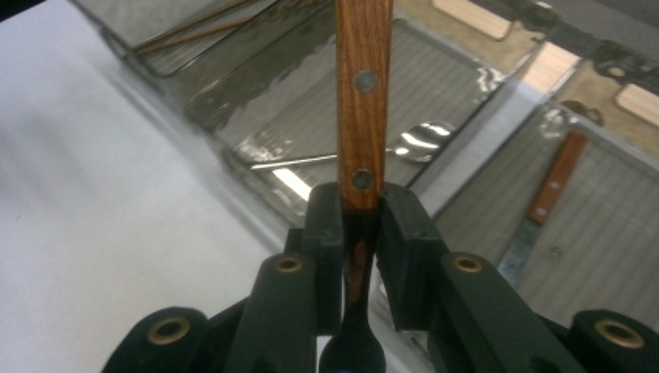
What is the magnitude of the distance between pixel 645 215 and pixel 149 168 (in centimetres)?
41.7

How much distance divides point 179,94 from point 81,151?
0.421ft

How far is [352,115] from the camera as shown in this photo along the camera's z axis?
8.5 cm

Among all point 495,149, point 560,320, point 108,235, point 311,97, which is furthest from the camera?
point 311,97

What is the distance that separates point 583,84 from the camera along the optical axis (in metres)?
0.29

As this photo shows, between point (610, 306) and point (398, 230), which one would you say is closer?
point (398, 230)

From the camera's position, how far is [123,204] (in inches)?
11.26

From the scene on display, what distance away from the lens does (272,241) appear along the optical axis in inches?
10.54

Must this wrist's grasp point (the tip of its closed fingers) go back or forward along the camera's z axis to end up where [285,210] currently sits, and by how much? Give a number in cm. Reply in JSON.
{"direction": "forward", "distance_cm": 16.3}

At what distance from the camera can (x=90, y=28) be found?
0.39 metres

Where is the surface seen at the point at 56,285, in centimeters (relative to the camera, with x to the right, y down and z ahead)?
(-20.8, 7.6, 25.7)

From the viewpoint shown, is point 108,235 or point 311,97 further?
point 311,97

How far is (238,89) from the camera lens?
11.86 inches

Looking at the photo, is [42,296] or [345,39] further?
[42,296]

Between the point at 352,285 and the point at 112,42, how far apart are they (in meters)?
0.35

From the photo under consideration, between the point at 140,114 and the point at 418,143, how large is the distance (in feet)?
0.88

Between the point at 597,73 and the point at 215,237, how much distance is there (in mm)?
338

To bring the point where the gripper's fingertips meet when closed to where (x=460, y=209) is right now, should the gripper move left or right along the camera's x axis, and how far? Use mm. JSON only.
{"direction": "right", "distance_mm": 98}

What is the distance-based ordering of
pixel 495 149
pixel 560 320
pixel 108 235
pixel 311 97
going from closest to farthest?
pixel 560 320
pixel 108 235
pixel 495 149
pixel 311 97

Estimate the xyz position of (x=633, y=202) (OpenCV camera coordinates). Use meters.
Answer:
(0.248, 0.013, 0.274)

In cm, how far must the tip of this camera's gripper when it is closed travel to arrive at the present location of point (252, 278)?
17.0

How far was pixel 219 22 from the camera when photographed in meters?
0.38

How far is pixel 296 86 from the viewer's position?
0.33m

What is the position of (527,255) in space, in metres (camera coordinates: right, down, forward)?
(0.150, 0.053, 0.254)

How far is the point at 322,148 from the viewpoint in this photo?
303mm

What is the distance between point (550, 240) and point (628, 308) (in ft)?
0.21

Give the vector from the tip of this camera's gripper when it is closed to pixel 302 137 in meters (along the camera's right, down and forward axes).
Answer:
(-0.033, -0.051, 0.197)
